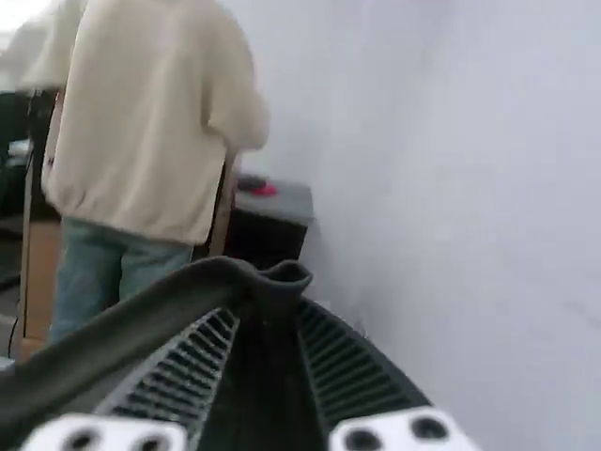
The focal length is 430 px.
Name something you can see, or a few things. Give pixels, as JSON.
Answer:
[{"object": "shirt", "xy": [114, 339]}]

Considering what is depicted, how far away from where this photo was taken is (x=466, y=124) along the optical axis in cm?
99.7

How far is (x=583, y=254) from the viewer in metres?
0.610

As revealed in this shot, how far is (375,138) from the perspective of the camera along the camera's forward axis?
5.086ft

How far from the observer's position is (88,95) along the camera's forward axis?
792mm

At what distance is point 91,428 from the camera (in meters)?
0.071

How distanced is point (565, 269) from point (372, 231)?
2.839 feet

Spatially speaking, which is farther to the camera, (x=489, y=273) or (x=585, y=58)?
(x=489, y=273)

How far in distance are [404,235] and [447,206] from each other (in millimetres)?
226

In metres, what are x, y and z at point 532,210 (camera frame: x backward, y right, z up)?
(-0.727, 0.404, 0.016)

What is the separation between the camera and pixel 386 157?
147.8 cm

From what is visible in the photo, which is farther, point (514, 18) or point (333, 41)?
point (333, 41)

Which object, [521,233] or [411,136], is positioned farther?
[411,136]

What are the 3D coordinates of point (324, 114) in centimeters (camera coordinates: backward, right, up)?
(-163.0, 11.4, 40.7)

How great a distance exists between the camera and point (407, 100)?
54.86 inches

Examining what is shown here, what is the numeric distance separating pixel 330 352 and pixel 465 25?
3.913 ft

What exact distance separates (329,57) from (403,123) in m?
0.405

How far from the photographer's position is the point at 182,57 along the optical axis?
0.793 metres
